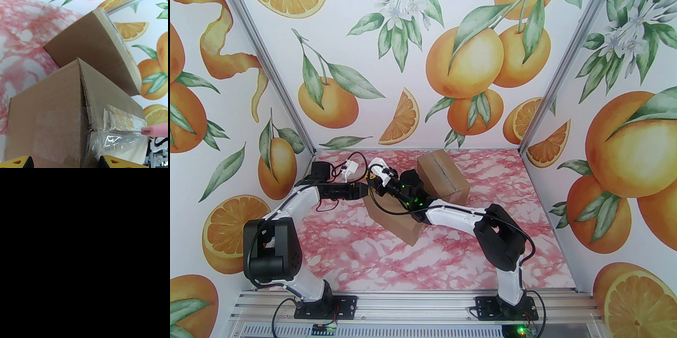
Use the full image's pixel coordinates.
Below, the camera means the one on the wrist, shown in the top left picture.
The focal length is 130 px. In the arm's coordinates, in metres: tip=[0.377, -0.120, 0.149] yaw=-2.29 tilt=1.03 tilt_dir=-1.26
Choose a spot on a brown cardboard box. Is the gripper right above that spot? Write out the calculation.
Brown cardboard box: at (45, 118)
Going straight down, the gripper lands at: (2, 146)
Error right in the picture ≈ 0.007 m
Error up in the picture ≈ 0.037 m
Picture right, in the arm's axes = (cos(yaw), sin(yaw)) = (cos(-2.29), sin(-2.29)) = (-0.659, -0.752)
Picture up, in the arm's axes = (-sin(yaw), cos(yaw)) = (0.752, -0.659)
Move = error right · picture right + error up · picture up = 0.007 · (-0.659, -0.752) + 0.037 · (0.752, -0.659) = (0.023, -0.030) m
Goal = tip + move = (0.377, -0.120) + (0.023, -0.030) = (0.400, -0.150) m
Length of the move = √(0.023² + (-0.030)²) = 0.038 m
Lined up (within 0.02 m)? 0.038 ≥ 0.02, so no
